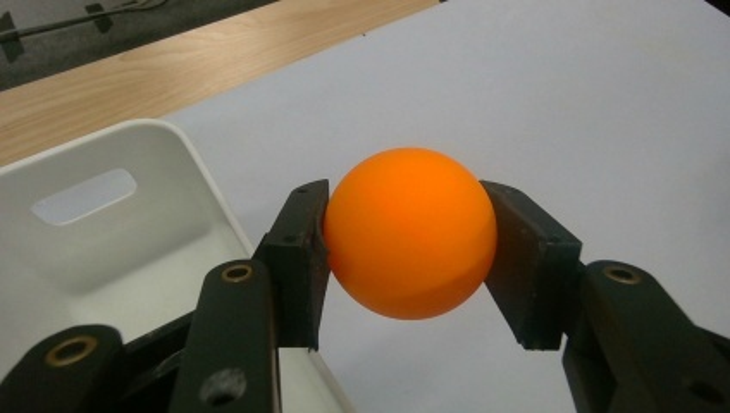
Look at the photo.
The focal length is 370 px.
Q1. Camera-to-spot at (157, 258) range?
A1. Approximately 226 mm

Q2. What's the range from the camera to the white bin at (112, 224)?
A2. Approximately 192 mm

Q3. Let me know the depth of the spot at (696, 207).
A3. Approximately 298 mm

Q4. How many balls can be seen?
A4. One ball

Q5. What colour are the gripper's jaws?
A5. The gripper's jaws are black.

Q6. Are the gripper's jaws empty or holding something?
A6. The jaws are holding something between them.

